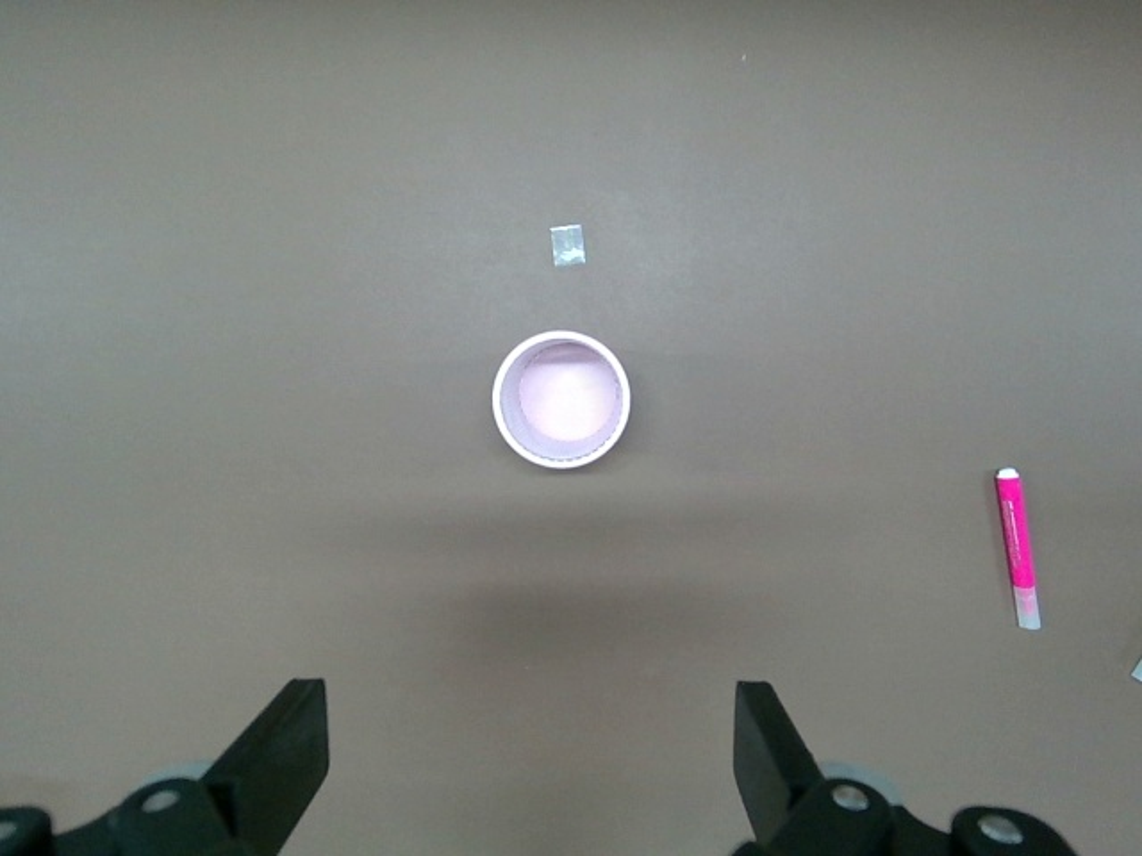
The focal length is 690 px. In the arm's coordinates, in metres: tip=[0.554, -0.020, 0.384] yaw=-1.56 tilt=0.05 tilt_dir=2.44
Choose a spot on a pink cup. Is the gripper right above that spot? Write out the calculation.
Pink cup: at (559, 398)
Going straight down, the gripper lands at: (578, 466)
Error right in the image: about -0.015 m
Error up in the image: about 0.045 m
Image right, in the arm's axes = (cos(yaw), sin(yaw)) = (cos(-1.56), sin(-1.56)) = (0.011, -1.000)
Image up, in the arm's axes = (-sin(yaw), cos(yaw)) = (1.000, 0.011)
Move = error right * image right + error up * image up = -0.015 * (0.011, -1.000) + 0.045 * (1.000, 0.011) = (0.045, 0.015) m
Goal = tip + move = (0.554, -0.020) + (0.045, 0.015) = (0.599, -0.005) m
Distance to move = sqrt(0.045^2 + 0.015^2) = 0.047 m
Lined up (within 0.02 m)? 0.047 >= 0.02, so no
